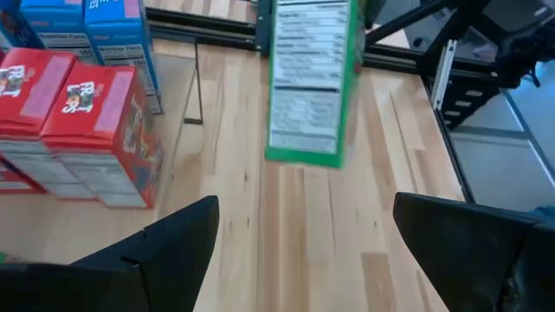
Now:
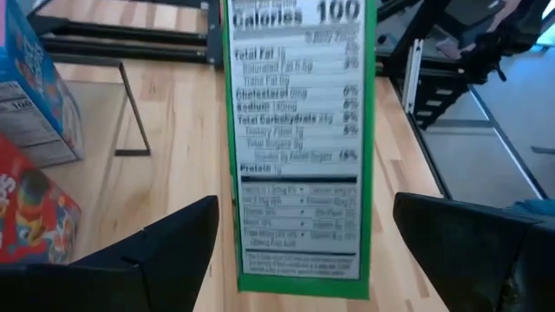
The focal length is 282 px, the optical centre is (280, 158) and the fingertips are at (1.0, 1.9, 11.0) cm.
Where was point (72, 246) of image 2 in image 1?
[158, 174]
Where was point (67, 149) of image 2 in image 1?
[156, 103]
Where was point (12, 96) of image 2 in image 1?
[136, 55]
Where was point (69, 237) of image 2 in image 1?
[158, 166]
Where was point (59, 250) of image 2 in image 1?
[154, 173]
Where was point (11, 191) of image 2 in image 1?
[140, 119]
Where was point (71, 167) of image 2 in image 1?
[156, 119]
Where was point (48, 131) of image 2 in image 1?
[150, 86]
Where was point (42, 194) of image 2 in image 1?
[150, 128]
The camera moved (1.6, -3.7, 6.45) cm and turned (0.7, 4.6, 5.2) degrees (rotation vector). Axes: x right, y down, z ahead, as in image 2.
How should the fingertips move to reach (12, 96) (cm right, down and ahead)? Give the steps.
In image 1: (136, 55)
Lens distortion: small
With the camera's turn undone = (136, 55) rotated by (-0.7, -4.6, -5.2) degrees = (98, 69)
Disparity in x = 98 − 12 = 86 px
Pixels from centre = 98 − 280 = -182 px
Depth = (focal length × move right − pixels from centre × move ahead) ÷ disparity = (282 × 1.6 − (-182) × 6.45) ÷ 86 = (451.2 − (-1173.9)) ÷ 86 = 1625.1 ÷ 86 = 18.9 cm
Right of the camera ≈ -18.2 cm
Down from the camera ≈ -4.2 cm
Offset = (right, down, depth) − fingertips = (-18.2, -4.2, 18.9) − (1.0, 1.9, 11.0) = (-19.2, -6.1, 7.9) cm
Between the fingers? no
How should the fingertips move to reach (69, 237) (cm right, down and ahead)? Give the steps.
In image 1: (158, 166)
Lens distortion: small
With the camera's turn undone = (158, 166) rotated by (-0.7, -4.6, -5.2) degrees = (131, 182)
Disparity in x = 131 − 69 = 62 px
Pixels from centre = 131 − 280 = -149 px
Depth = (focal length × move right − pixels from centre × move ahead) ÷ disparity = (282 × 1.6 − (-149) × 6.45) ÷ 62 = (451.2 − (-961.05)) ÷ 62 = 1412.25 ÷ 62 = 22.8 cm
Right of the camera ≈ -17.3 cm
Down from the camera ≈ 6.5 cm
Offset = (right, down, depth) − fingertips = (-17.3, 6.5, 22.8) − (1.0, 1.9, 11.0) = (-18.3, 4.6, 11.8) cm
Between the fingers? no
